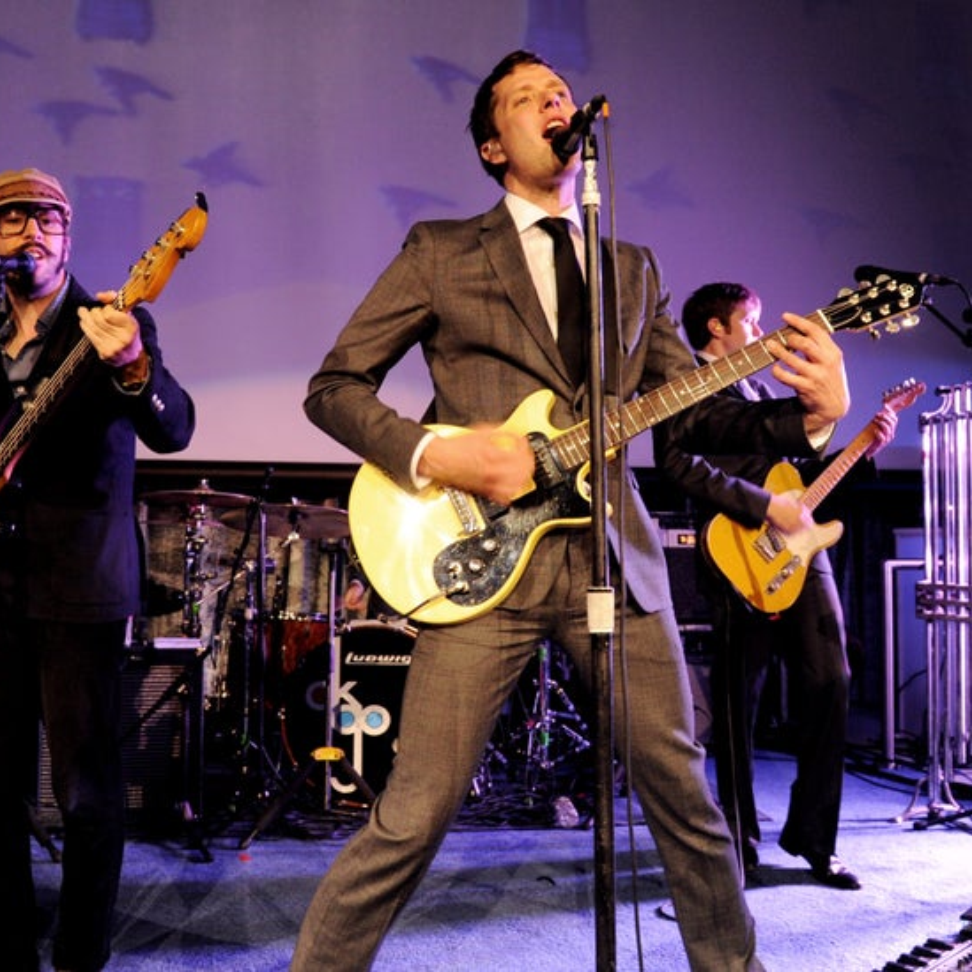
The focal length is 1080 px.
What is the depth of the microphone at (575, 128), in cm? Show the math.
Edge pixels: (607, 100), (553, 153)
Physical span across the line of sight ≈ 16.0 cm
Span in the image = √((607 − 553)² + (153 − 100)²) = 76 px
Distance from the camera = focal length × physical span ÷ span in the image = 1080 × 16.0 ÷ 76 = 227.4 cm
